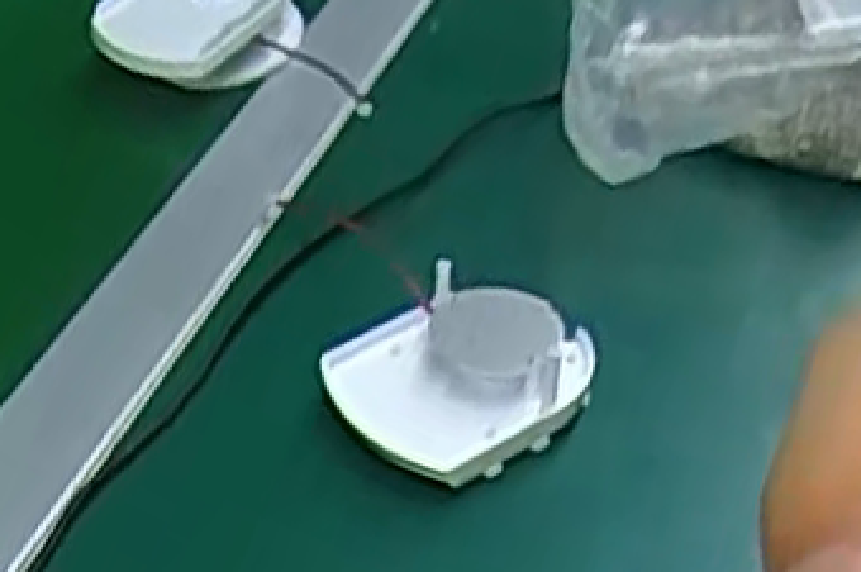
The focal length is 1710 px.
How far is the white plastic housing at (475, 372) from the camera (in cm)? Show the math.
Endpoints: (373, 451), (552, 304)
Physical size ≈ 6.8 cm
Size in pixels = √((552 − 373)² + (451 − 304)²) = 232 px
Distance = focal length × physical size ÷ size in pixels = 1710 × 6.8 ÷ 232 = 50.1 cm
